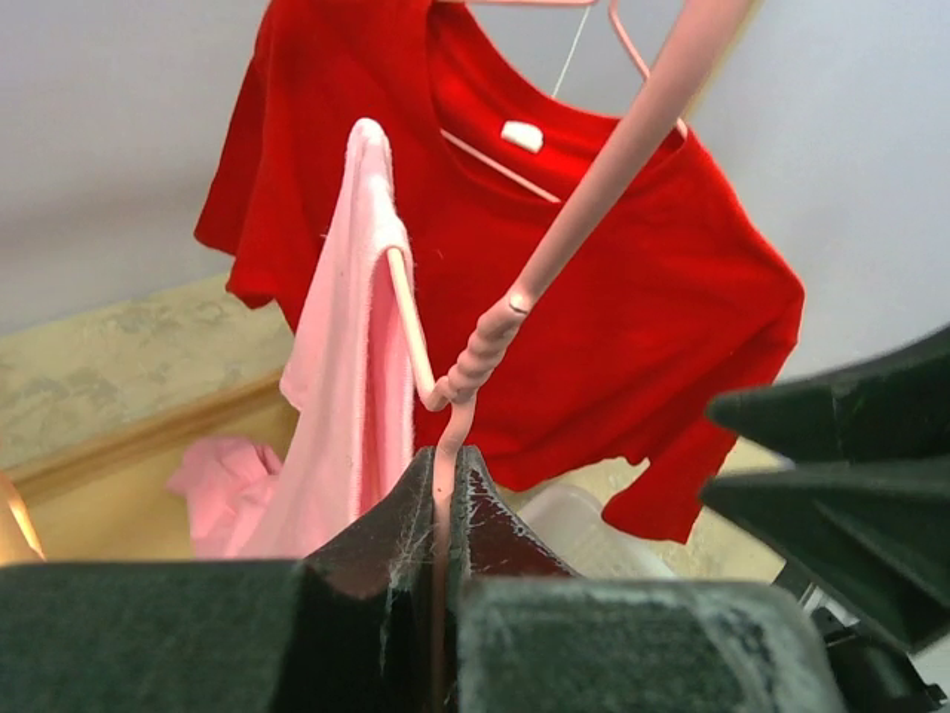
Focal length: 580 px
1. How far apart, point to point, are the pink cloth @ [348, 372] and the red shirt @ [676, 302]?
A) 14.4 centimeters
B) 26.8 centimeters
B) 26.8 centimeters
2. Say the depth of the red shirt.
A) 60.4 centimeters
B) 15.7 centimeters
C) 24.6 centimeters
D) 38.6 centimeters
D) 38.6 centimeters
